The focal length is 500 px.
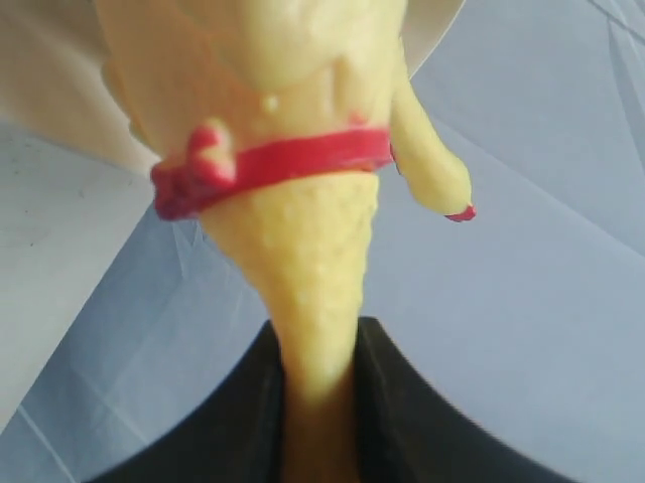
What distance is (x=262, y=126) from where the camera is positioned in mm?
83

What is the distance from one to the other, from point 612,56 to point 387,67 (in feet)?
1.427

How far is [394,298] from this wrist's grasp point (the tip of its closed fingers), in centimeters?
36.9

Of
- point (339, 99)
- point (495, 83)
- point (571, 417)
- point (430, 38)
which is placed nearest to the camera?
point (339, 99)

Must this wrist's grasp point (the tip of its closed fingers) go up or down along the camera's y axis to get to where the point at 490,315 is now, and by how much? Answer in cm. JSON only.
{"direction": "down", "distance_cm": 5.4}

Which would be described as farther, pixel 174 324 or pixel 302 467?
pixel 174 324

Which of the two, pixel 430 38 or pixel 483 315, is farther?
pixel 483 315

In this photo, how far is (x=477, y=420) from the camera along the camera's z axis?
1.455 ft

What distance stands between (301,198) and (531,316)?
40.5 cm

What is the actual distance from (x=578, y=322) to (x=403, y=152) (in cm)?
24.4

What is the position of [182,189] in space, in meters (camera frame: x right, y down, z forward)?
(-0.025, -0.005, 0.088)

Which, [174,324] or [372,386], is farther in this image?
[174,324]

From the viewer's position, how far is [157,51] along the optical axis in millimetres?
82

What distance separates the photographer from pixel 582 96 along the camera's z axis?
0.440 metres

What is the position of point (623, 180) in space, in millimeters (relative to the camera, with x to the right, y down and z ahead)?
(255, -34, 423)

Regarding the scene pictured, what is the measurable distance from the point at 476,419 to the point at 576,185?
0.224 metres

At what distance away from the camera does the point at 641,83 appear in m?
0.424

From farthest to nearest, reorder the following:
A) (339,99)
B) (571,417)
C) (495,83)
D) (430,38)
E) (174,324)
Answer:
(174,324) → (495,83) → (571,417) → (430,38) → (339,99)

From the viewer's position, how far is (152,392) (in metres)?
0.574

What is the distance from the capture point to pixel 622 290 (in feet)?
1.361

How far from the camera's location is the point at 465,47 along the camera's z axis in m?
0.480

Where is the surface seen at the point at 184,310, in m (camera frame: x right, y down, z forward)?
(-0.154, 0.102, 0.565)

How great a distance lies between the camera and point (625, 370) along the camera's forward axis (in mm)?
408

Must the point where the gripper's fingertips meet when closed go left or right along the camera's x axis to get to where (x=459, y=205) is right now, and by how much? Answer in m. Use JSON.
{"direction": "right", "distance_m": 0.087}

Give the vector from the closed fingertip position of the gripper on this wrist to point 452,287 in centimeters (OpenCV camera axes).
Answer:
(12.2, 3.0, 34.1)

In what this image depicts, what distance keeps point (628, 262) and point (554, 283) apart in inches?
2.31

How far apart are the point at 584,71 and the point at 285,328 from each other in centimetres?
44.8
